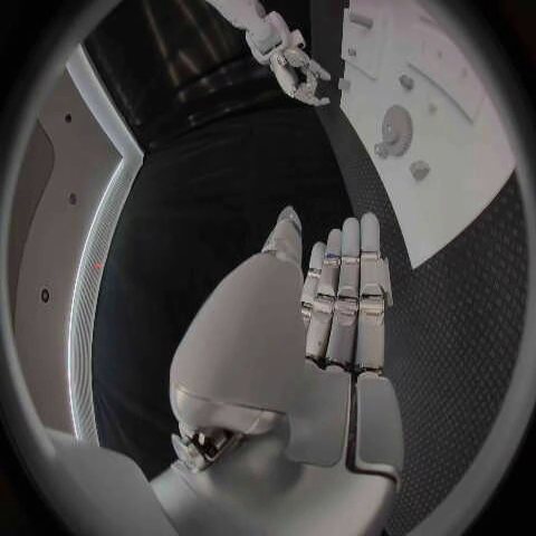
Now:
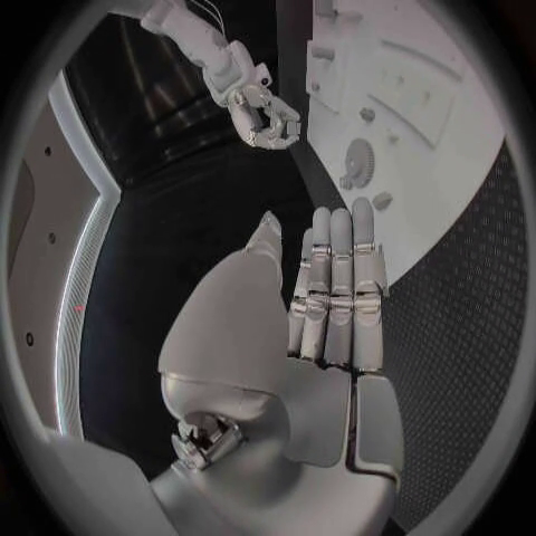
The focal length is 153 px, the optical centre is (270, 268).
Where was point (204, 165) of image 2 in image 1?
[229, 132]
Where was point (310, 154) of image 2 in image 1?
[343, 122]
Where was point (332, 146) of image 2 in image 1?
[367, 113]
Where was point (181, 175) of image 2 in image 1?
[205, 141]
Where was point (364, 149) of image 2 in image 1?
[402, 116]
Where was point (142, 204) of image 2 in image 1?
[164, 169]
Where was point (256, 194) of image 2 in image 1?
[281, 163]
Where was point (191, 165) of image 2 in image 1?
[215, 131]
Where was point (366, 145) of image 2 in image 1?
[405, 113]
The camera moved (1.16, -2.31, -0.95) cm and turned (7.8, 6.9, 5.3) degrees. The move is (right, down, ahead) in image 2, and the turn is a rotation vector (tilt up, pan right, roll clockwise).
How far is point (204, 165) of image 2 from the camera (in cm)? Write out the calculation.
In image 1: (229, 132)
Lens distortion: too large to triangulate
Depth ≈ 124.6 cm
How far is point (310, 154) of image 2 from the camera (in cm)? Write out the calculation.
In image 1: (343, 122)
Lens distortion: too large to triangulate
Depth ≈ 38.2 cm
